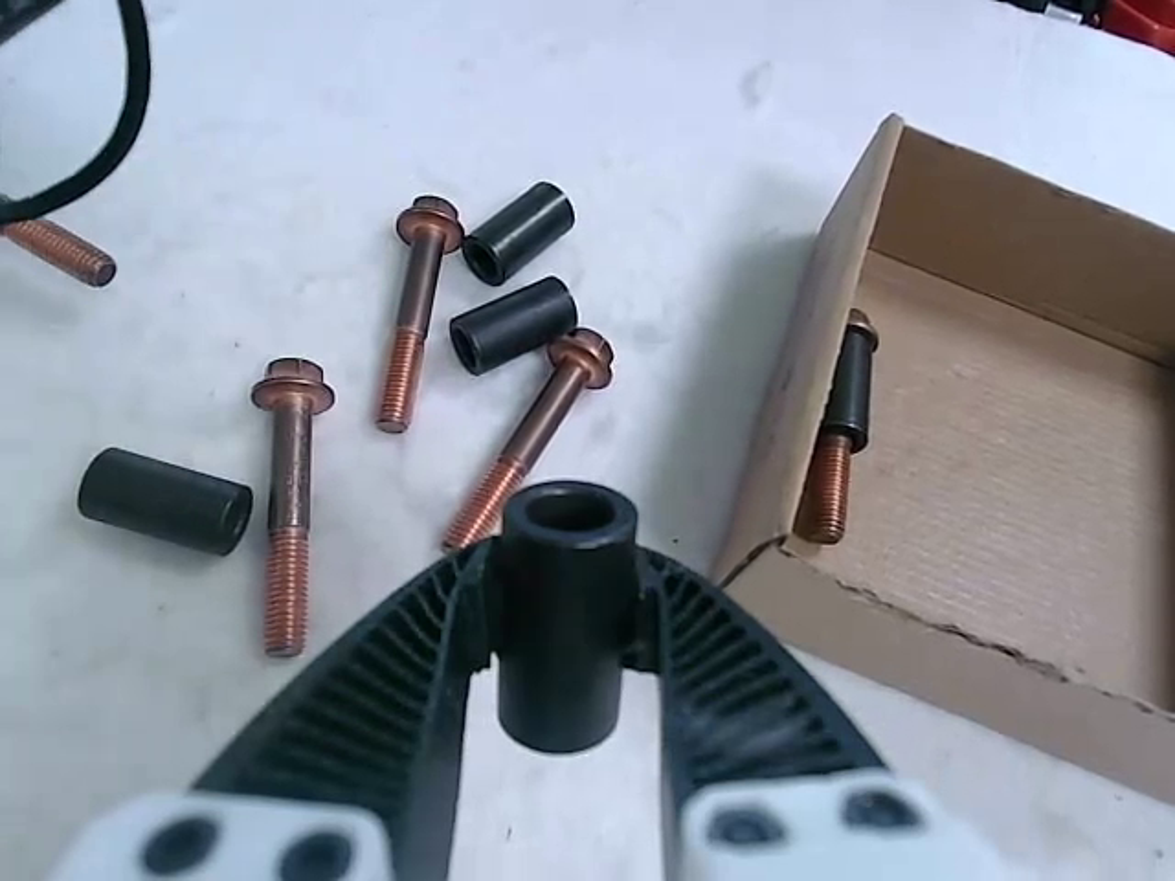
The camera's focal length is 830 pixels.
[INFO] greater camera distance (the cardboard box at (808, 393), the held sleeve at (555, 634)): The cardboard box
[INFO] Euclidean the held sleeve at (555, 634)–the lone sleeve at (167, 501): 123 millimetres
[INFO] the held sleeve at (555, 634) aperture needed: 21 millimetres
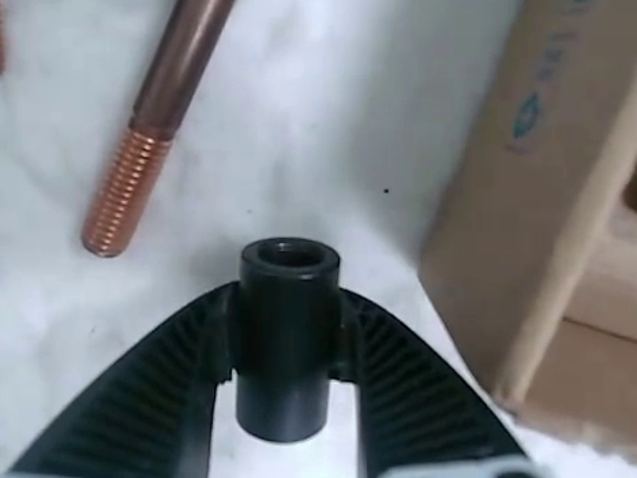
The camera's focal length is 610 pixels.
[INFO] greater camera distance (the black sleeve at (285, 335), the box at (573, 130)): The black sleeve
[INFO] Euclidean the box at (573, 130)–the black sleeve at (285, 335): 61 millimetres
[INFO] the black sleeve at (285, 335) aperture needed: 25 millimetres
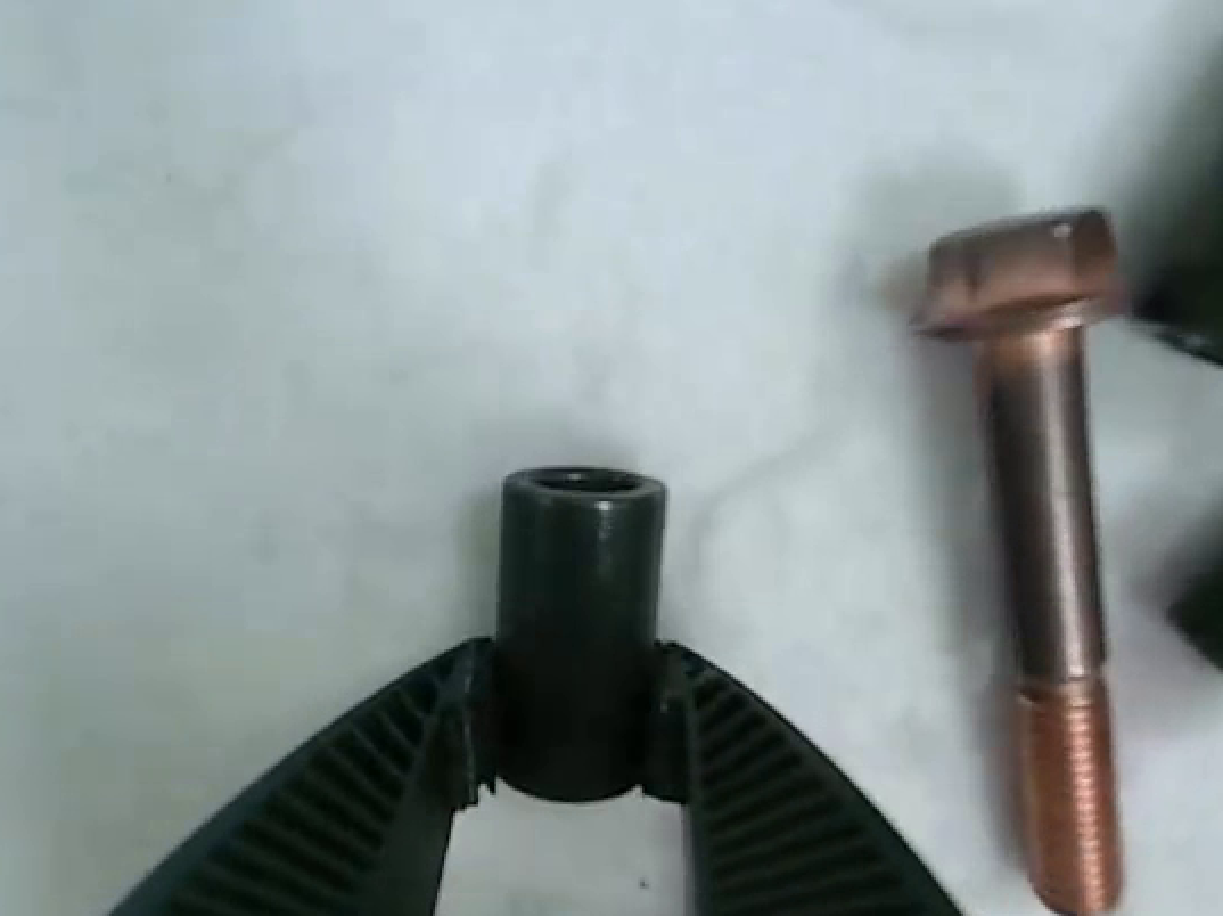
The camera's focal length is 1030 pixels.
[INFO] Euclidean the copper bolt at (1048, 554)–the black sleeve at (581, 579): 53 millimetres
